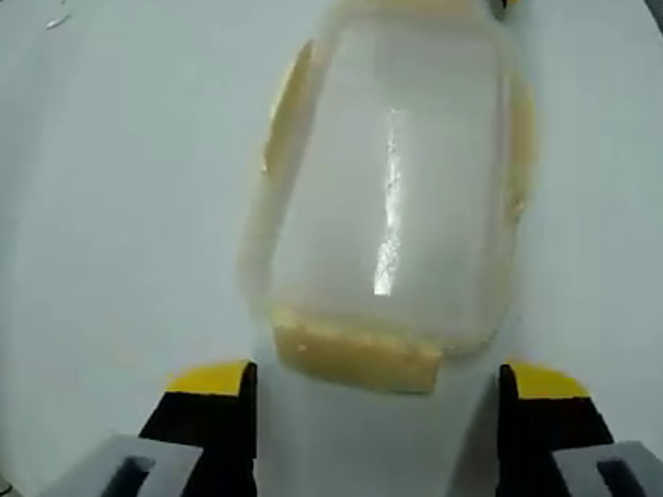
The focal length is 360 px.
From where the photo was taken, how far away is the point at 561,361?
0.124m

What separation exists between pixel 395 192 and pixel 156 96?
0.158 metres

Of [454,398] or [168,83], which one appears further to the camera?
[168,83]

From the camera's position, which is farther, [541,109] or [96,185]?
[96,185]

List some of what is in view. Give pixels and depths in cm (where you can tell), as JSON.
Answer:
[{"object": "clear plastic food container", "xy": [388, 165]}, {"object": "white round table", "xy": [103, 121], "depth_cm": 19.3}]

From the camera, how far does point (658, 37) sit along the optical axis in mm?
142

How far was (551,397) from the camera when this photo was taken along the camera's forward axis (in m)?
0.080

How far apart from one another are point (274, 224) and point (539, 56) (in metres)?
0.170

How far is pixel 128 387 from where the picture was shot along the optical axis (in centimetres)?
15.4

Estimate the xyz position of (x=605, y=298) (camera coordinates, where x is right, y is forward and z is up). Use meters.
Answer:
(0.121, 0.125, -0.027)

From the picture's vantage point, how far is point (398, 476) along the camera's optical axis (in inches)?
4.98

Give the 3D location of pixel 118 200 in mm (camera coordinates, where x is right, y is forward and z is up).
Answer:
(-123, 176, 23)

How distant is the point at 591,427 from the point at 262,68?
0.212 meters

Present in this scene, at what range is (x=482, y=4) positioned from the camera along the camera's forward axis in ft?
0.543

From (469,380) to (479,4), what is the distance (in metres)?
0.210

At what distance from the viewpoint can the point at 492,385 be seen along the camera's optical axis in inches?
5.04

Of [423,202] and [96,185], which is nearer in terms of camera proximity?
[423,202]

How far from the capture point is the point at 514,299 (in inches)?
5.25
